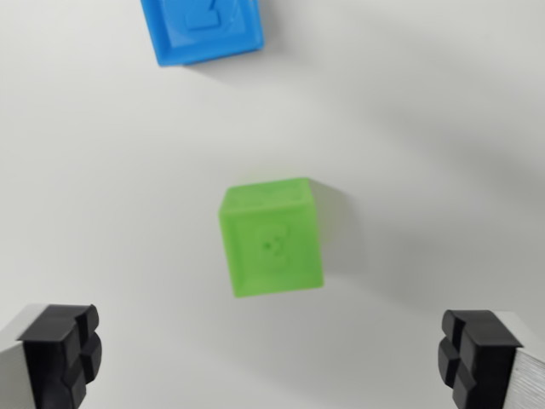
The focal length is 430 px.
Quick one: depth of the point at [369, 36]?
Answer:
25.9 centimetres
The point at [290, 86] — depth?
Answer:
26.7 centimetres
Need depth of the point at [496, 125] from the camera.
Answer:
27.5 centimetres
